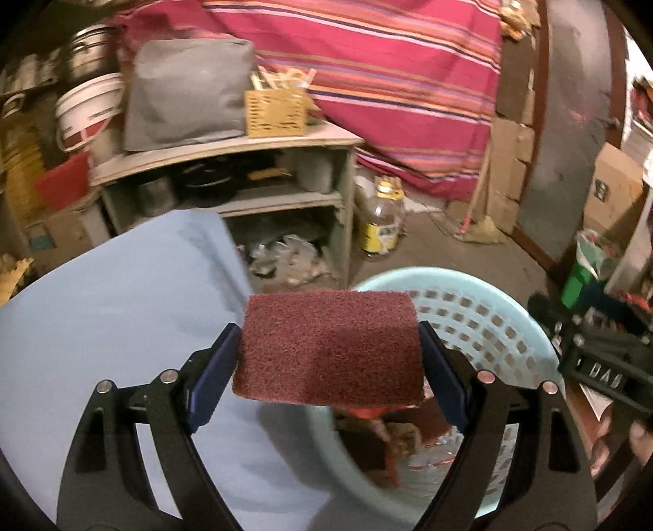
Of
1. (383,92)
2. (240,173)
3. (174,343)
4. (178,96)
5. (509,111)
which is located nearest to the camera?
(174,343)

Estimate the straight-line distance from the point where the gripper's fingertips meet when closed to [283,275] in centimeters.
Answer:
79.7

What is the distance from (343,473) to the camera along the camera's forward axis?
107mm

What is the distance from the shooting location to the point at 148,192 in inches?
24.40

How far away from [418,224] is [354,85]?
0.845 m

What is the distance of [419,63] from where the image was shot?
0.775 metres

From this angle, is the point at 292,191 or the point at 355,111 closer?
the point at 292,191

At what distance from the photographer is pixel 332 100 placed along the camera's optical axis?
0.819 m

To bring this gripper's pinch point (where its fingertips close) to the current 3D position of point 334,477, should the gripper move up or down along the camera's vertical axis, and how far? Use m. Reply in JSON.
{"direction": "down", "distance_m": 0.107}

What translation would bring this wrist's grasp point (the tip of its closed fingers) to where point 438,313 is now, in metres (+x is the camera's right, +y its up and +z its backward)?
(0.138, -0.031, -0.153)

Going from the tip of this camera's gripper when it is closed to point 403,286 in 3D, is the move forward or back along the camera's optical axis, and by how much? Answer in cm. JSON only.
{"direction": "forward", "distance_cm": 12.9}

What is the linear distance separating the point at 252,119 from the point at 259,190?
25.2 cm

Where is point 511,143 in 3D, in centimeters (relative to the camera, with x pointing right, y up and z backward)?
(109.0, 68.7, -107.3)

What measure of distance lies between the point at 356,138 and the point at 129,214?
0.729m

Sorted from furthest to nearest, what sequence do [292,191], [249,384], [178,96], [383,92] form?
[383,92], [292,191], [178,96], [249,384]

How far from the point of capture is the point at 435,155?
3.578 feet

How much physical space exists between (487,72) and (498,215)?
2.838 feet

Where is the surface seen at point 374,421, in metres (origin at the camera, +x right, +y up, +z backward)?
(0.055, -0.190, -0.249)

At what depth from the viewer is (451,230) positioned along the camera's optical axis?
1.311m

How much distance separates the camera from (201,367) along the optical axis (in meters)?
0.073

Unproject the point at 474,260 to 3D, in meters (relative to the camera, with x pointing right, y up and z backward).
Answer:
(0.744, -0.004, -1.115)

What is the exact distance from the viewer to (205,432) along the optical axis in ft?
0.444

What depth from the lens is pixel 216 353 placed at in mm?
83

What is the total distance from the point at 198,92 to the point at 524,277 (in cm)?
155.4

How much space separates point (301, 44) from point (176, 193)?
680 millimetres

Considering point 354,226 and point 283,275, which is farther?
point 354,226

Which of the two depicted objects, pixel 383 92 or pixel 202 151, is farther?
pixel 383 92
